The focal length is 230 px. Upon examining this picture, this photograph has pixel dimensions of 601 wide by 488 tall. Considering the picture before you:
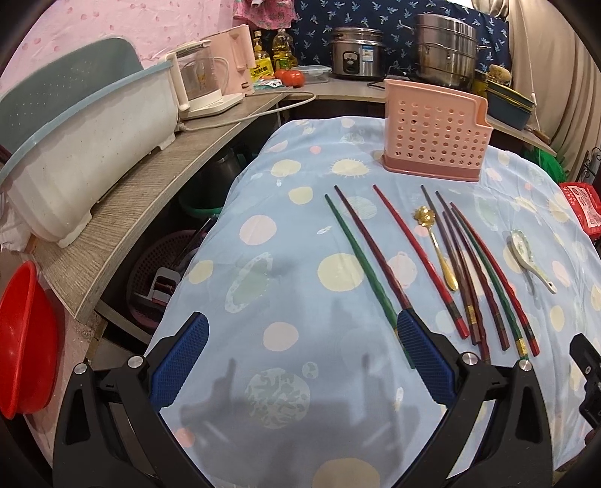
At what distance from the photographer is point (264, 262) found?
24.4cm

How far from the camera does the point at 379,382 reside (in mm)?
152

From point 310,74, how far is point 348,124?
1.642 ft

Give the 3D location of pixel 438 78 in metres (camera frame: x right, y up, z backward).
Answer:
(0.537, 0.649, -0.609)

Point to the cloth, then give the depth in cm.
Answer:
[293,270], 23.6 cm

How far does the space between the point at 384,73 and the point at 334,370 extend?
1.14m

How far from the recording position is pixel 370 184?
32.4 cm

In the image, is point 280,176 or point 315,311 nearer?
point 315,311

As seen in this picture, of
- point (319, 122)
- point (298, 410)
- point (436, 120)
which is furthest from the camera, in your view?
point (319, 122)

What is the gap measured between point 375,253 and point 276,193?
0.547 feet

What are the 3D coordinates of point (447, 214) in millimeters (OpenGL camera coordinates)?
(200, 40, -269)

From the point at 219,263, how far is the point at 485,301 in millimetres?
297

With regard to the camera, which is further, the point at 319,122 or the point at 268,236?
the point at 319,122

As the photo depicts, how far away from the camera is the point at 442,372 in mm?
63

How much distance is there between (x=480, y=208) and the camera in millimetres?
265

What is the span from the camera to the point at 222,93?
56.7 cm

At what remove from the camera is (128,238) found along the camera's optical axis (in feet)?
0.72

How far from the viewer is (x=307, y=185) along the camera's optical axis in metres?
0.33
